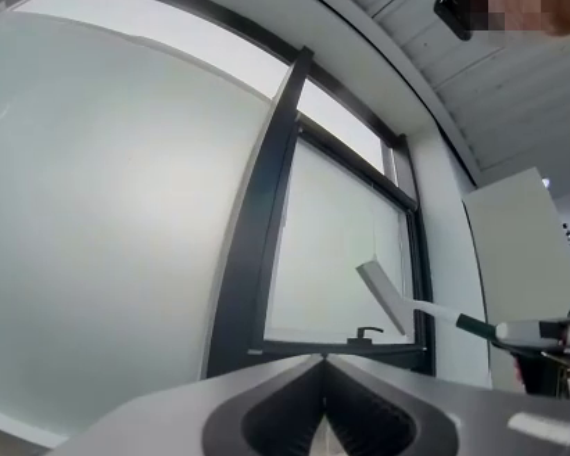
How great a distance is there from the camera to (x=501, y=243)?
60.5 cm

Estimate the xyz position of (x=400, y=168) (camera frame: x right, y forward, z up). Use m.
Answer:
(0.750, 1.263, 0.424)

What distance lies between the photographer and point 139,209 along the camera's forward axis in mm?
444

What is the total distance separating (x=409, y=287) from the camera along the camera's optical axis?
85.2 centimetres

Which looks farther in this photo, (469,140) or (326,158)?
(469,140)

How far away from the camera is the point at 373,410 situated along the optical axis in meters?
0.056

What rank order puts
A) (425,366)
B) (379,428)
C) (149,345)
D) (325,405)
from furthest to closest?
1. (425,366)
2. (149,345)
3. (325,405)
4. (379,428)

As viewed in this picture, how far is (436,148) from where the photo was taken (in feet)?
3.562

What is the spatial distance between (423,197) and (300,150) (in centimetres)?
78.8

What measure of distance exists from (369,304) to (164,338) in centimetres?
66.6

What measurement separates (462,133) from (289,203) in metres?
1.891

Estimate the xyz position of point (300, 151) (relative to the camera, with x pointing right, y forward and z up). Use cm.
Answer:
(5.3, 81.0, 29.8)

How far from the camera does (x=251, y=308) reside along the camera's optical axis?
1.317 feet

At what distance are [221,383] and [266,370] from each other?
20mm

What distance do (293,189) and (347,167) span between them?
290 millimetres

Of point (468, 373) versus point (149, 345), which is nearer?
point (149, 345)

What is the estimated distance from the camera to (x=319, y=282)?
0.633 m

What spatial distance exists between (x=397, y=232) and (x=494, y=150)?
5.535ft

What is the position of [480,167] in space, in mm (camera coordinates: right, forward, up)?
(1980, 1605, 731)

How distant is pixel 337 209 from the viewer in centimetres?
80.3

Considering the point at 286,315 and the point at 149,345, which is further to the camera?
the point at 286,315

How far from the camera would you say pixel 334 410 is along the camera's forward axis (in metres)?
0.079

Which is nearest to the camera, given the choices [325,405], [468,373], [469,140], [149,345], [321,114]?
[325,405]
